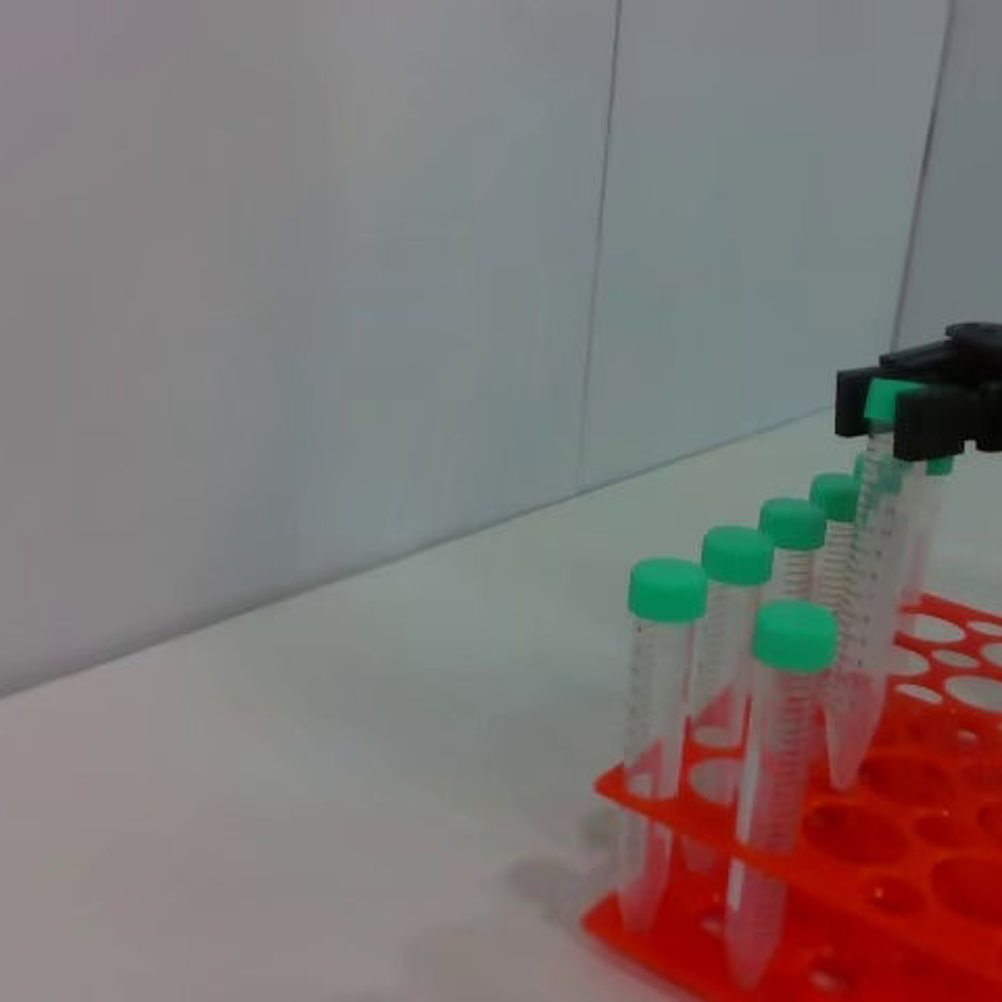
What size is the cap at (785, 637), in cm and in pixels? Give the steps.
Physical span ~ 1.9 cm
Edge pixels: (754, 637), (836, 637)
Span in the image = 836 - 754 = 82 px
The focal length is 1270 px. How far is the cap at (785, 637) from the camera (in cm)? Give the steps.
Depth = focal length * physical span / span in the image = 1270 * 1.9 / 82 = 29.4 cm
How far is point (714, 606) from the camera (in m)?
0.36
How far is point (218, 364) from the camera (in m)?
0.51
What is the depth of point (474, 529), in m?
0.66
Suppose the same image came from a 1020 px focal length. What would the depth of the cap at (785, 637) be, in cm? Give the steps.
Depth = focal length * physical span / span in the image = 1020 * 1.9 / 82 = 23.6 cm
